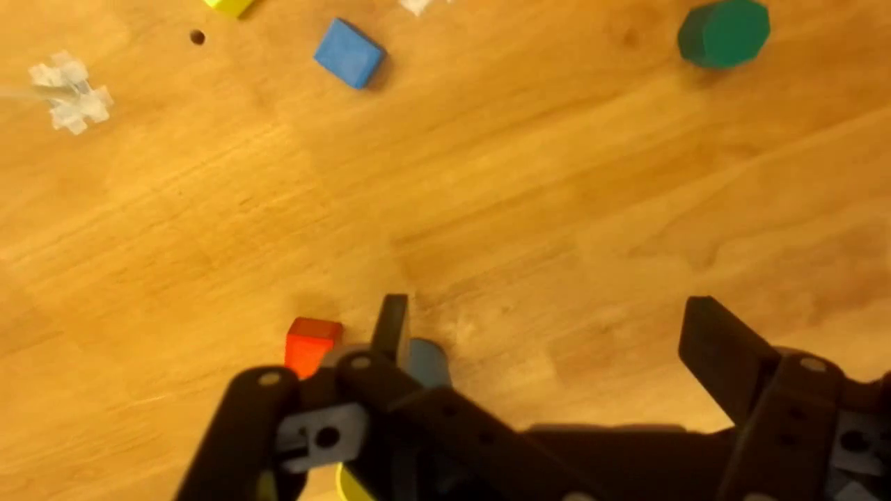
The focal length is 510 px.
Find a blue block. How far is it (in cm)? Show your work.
Pixel: (348, 54)
Edges: (324, 37), (373, 72)
Size in the image = √((373 − 324)² + (72 − 37)²) = 60 px
True size ≈ 3.6 cm
Distance = focal length × true size / size in the image = 510 × 3.6 / 60 = 30.6 cm
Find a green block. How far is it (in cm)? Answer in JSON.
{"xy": [725, 28], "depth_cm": 29.7}
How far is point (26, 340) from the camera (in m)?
0.419
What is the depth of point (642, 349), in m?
0.418
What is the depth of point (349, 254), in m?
0.392
